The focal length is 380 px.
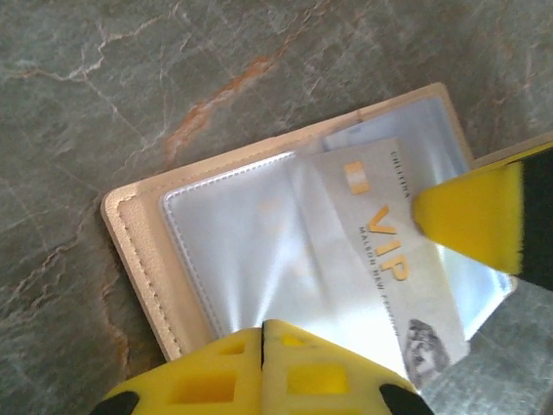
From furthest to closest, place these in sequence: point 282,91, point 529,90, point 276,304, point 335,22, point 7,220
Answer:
point 529,90 → point 335,22 → point 282,91 → point 276,304 → point 7,220

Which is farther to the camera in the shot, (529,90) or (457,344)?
(529,90)

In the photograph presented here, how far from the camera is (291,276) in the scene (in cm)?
11.5

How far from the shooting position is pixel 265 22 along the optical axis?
0.14 metres

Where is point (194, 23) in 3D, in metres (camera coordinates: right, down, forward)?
(-0.026, -0.058, 0.118)

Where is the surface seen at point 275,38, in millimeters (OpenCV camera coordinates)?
(0, -60, 136)

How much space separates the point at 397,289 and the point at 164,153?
0.295ft

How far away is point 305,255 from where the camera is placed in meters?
0.12

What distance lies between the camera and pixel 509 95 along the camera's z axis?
0.23 metres

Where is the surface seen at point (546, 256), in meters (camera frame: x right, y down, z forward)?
(0.077, 0.014, 0.112)

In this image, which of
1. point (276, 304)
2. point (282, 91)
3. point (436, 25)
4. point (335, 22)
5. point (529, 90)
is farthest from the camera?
point (529, 90)

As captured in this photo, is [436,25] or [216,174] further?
[436,25]

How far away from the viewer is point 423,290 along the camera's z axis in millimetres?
141

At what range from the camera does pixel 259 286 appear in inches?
4.30

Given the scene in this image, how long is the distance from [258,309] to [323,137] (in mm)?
64

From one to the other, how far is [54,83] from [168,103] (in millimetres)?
29

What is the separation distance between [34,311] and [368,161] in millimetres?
112

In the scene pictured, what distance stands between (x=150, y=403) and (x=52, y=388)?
1.56 inches

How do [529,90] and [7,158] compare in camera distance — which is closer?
[7,158]

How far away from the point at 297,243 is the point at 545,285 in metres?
0.07

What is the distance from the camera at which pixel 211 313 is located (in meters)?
0.10

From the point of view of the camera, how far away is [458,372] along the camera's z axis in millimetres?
160

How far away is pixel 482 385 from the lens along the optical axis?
16.8cm
